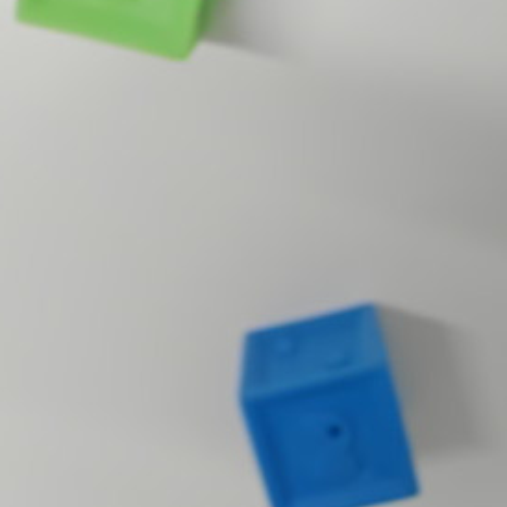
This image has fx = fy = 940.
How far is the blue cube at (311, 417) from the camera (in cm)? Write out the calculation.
True size ≈ 5.2 cm
Edges: (250, 432), (396, 398)
Apparent size = √((396 − 250)² + (432 − 398)²) = 150 px
Distance = focal length × true size / apparent size = 940 × 5.2 / 150 = 32.6 cm
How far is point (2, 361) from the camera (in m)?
0.376
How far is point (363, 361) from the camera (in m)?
0.323
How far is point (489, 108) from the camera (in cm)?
34.9
